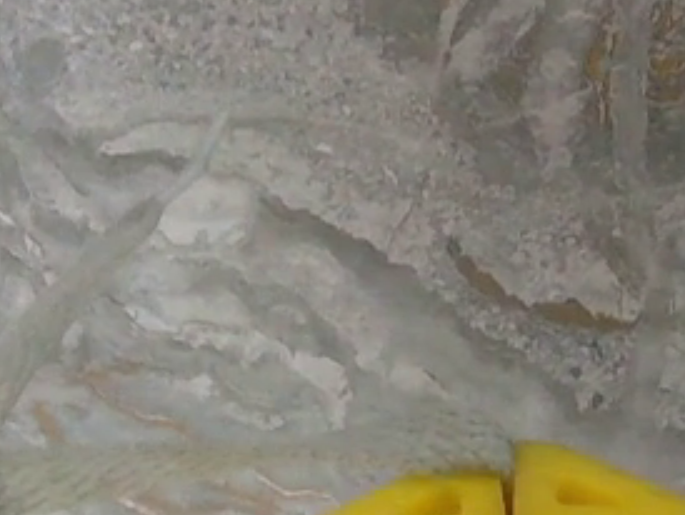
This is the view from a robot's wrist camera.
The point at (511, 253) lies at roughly 194 mm from the camera.
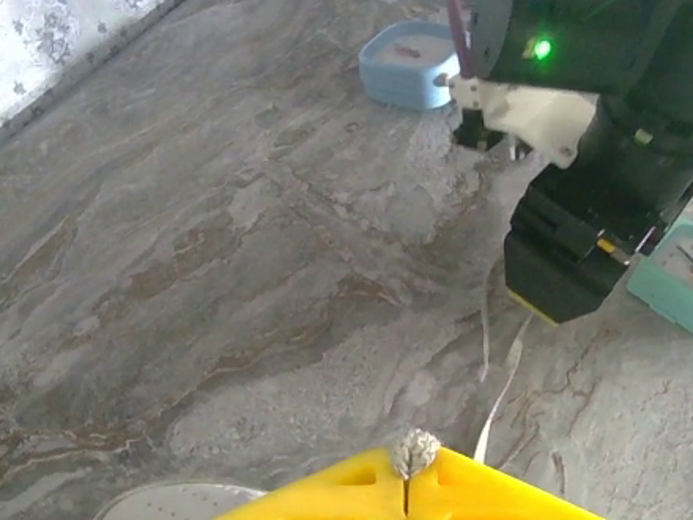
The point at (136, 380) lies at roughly 396 mm from the camera.
